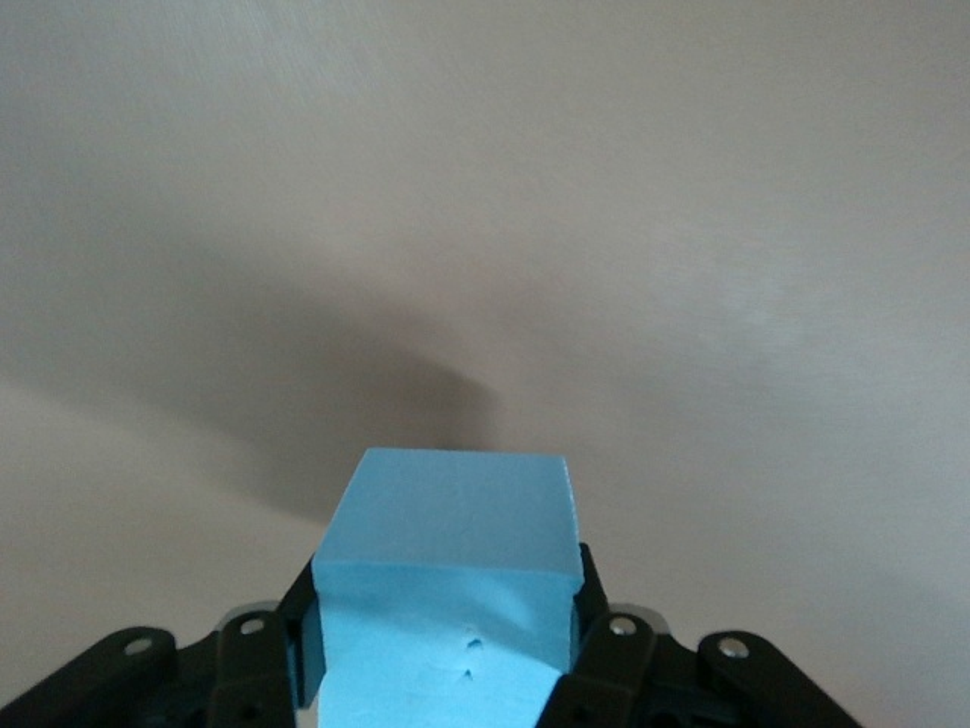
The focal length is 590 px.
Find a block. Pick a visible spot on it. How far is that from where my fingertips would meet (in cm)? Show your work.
Where the fingertips would meet: at (452, 592), depth ≈ 16.4 cm
Block: at (449, 567), depth ≈ 12.5 cm
Ahead = object depth - fingertip depth = 12.5 - 16.4 = -3.9 cm
Right of the fingertips ≈ 0.2 cm
Down from the fingertips ≈ -2.0 cm
Distance = √(ahead² + right² + down²) = √((-3.9)² + 0.2² + (-2.0)²) = 4.4 cm
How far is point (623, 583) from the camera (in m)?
0.244
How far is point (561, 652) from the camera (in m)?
0.130
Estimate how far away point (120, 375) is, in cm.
20.6
